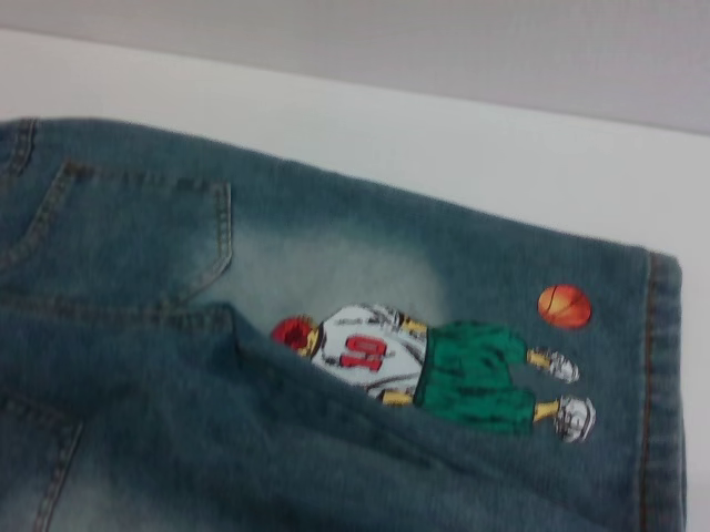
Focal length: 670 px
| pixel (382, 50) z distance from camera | 44.4 centimetres |
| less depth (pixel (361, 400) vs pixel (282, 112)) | Pixel (361, 400) |
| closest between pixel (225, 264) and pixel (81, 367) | Pixel (81, 367) |
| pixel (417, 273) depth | 36.9 centimetres |
